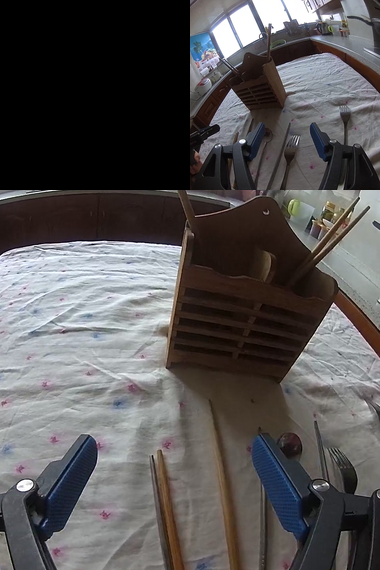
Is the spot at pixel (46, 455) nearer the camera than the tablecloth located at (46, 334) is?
Yes.
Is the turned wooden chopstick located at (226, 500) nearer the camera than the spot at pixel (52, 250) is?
Yes.
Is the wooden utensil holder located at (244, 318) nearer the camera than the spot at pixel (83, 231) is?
Yes.
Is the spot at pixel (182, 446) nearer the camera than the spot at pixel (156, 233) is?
Yes.
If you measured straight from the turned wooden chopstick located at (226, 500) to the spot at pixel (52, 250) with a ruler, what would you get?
53.5cm.
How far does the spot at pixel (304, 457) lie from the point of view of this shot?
22.0cm.
